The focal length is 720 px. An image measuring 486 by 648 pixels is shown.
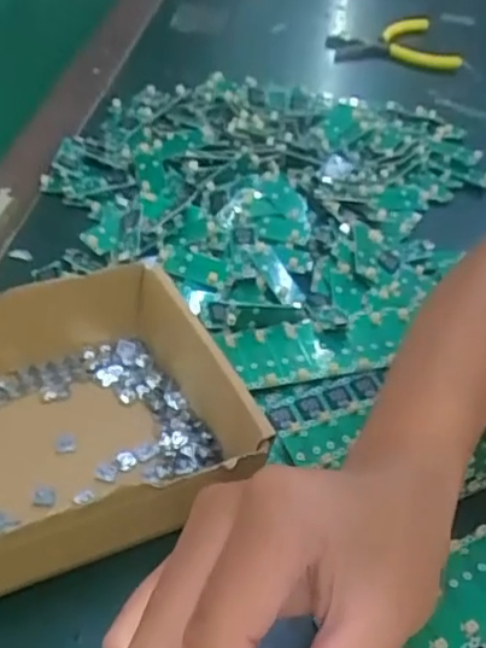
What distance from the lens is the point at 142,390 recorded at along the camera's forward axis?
40.0 cm

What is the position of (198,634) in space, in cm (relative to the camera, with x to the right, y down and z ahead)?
(-1.1, 7.4, 16.4)

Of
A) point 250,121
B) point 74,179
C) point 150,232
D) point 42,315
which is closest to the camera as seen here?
point 42,315

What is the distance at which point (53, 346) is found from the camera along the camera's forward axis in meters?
0.411

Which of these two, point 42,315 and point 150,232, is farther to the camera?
point 150,232

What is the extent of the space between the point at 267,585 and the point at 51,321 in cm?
26.5

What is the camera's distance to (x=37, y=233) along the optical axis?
50.5 cm

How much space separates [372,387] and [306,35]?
1.603ft

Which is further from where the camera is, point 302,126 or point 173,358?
point 302,126

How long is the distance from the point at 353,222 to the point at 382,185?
7.6cm

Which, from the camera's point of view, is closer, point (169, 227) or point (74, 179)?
point (169, 227)

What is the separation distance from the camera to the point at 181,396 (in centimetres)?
39.9

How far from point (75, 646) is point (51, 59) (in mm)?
1171

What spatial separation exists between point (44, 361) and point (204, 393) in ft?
0.326

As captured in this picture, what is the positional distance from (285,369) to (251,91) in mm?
309

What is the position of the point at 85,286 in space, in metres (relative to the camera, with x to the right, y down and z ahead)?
(-0.086, -0.019, 0.400)

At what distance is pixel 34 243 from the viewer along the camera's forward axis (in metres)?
0.495

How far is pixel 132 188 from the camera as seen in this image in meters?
0.536

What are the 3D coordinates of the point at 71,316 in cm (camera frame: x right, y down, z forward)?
(-9.5, -0.3, 40.7)

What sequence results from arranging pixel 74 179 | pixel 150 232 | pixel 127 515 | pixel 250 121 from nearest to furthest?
pixel 127 515 < pixel 150 232 < pixel 74 179 < pixel 250 121

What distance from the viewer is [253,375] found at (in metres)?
0.415

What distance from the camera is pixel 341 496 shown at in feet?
0.631

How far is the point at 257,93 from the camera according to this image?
2.110 feet
